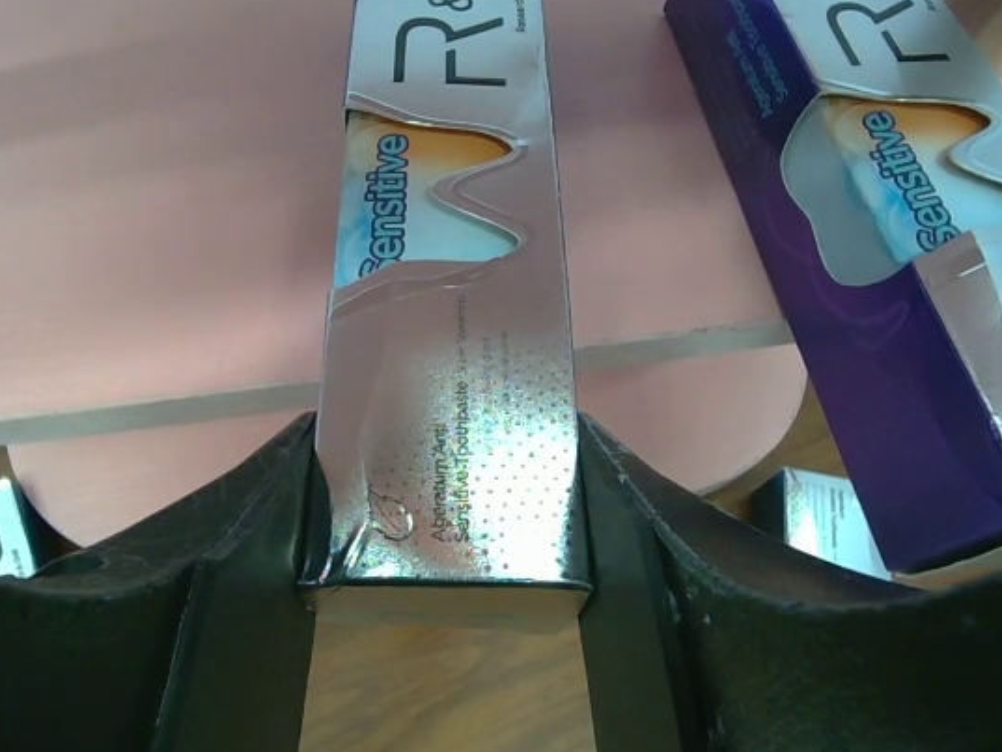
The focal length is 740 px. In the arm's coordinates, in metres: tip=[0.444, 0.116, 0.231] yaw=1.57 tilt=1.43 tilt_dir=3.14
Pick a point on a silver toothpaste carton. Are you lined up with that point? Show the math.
Silver toothpaste carton: pixel (448, 521)
Where the gripper would land, going straight down: (446, 430)
Gap right in the picture ≈ 0.001 m
Gap up in the picture ≈ -0.026 m
Picture right, in the arm's axes = (cos(yaw), sin(yaw)) = (cos(1.57), sin(1.57)) = (0.001, 1.000)
Picture up, in the arm's axes = (-sin(yaw), cos(yaw)) = (-1.000, 0.001)
Move = gap right × picture right + gap up × picture up = 0.001 × (0.001, 1.000) + (-0.026) × (-1.000, 0.001) = (0.026, 0.001) m
New position = tip + move = (0.444, 0.116) + (0.026, 0.001) = (0.470, 0.117) m
Distance to move = √(0.026² + 0.001²) = 0.026 m
Lined up (within 0.02 m)? 0.026 ≥ 0.02, so no
